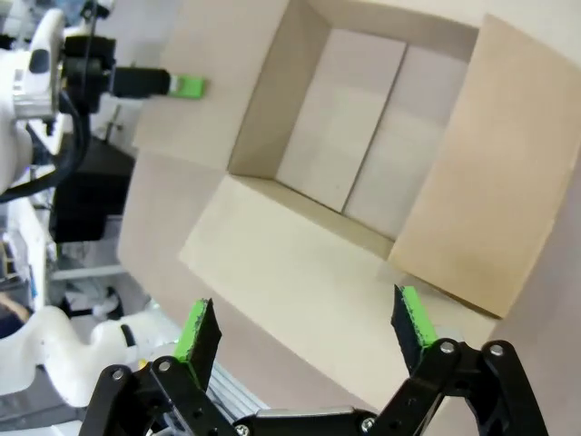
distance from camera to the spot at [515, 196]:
0.225 metres
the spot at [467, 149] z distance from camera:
0.241 metres
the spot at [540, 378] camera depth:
0.288 metres
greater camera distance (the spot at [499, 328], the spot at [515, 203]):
The spot at [499, 328]
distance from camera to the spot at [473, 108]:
0.234 metres
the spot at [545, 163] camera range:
0.209 metres
